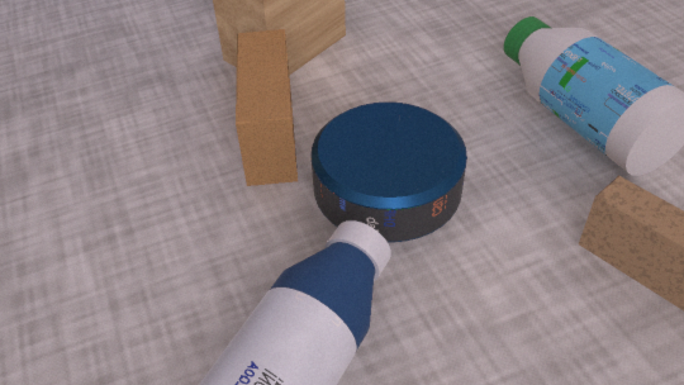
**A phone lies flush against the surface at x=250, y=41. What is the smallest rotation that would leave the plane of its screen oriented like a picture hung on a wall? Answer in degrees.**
90

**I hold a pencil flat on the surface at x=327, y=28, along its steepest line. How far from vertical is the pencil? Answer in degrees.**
0

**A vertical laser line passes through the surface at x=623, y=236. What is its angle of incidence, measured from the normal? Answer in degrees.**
90

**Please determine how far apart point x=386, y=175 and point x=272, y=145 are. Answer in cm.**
7

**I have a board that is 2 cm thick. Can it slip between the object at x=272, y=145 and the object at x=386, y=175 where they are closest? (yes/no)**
no

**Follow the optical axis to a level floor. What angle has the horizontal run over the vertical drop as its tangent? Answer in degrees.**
43

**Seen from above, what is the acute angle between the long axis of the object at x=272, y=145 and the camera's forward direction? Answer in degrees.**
4

